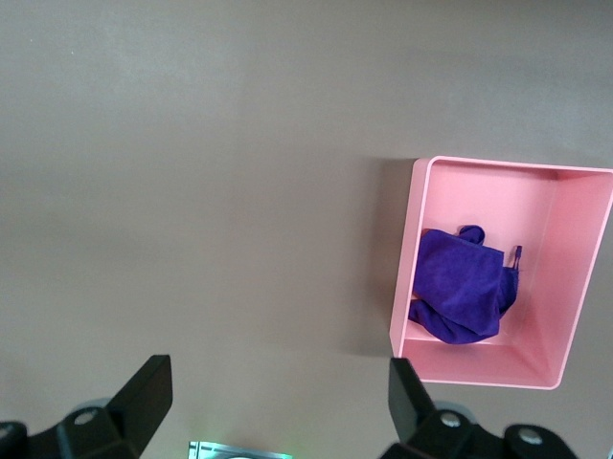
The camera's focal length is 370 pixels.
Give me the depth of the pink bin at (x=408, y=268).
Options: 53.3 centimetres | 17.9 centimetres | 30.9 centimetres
53.3 centimetres
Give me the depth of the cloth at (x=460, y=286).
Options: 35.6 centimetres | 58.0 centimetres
58.0 centimetres
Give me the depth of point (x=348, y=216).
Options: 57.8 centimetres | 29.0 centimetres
57.8 centimetres
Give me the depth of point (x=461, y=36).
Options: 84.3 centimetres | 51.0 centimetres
51.0 centimetres
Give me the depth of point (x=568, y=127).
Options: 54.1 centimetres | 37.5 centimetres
54.1 centimetres
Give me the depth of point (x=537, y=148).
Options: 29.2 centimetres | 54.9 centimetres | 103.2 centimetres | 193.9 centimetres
54.9 centimetres
